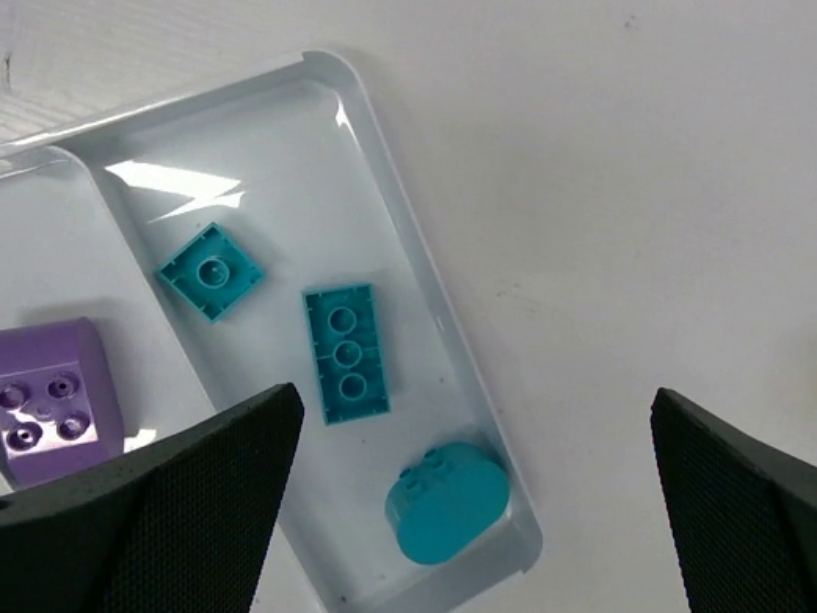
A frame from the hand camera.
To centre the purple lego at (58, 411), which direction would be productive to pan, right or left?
left

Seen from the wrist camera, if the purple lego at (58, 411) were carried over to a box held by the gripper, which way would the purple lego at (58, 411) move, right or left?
right

